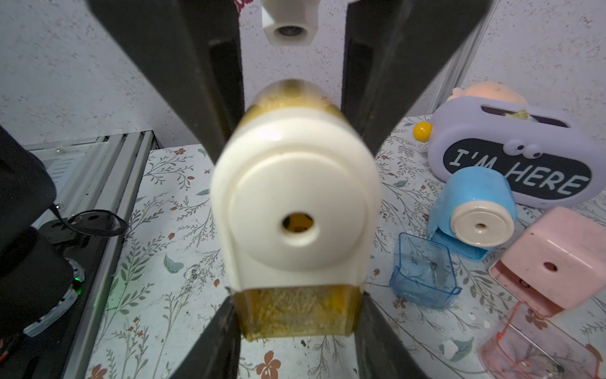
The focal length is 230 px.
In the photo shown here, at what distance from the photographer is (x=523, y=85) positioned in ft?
1.61

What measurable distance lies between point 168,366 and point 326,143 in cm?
21.7

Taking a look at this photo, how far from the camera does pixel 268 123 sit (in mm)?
52

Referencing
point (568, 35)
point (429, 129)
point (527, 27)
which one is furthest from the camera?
point (527, 27)

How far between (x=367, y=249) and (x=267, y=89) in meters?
0.06

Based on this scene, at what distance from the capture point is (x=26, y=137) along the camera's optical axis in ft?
1.24

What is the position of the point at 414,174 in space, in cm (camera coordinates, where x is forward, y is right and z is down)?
(38.2, 18.3, -2.4)

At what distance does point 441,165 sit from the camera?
348 mm

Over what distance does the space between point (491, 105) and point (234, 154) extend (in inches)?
16.82

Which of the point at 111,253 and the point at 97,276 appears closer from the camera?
the point at 97,276

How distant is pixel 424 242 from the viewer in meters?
0.28

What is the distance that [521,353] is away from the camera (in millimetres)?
202

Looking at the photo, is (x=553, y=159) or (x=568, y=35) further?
(x=568, y=35)

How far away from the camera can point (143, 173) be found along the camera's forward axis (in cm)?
35.2

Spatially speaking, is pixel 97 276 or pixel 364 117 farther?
pixel 97 276

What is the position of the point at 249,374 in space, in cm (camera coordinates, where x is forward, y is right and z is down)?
(18.0, -4.1, 13.2)

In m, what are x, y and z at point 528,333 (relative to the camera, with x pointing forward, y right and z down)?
(0.215, 0.203, 0.120)

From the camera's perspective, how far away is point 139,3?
0.04 metres

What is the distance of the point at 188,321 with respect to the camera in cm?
20.2

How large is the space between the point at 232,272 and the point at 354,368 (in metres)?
0.17

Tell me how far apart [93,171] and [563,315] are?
23.45 inches

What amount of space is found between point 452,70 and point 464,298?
1.907 feet

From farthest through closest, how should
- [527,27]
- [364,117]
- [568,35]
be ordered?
[527,27], [568,35], [364,117]
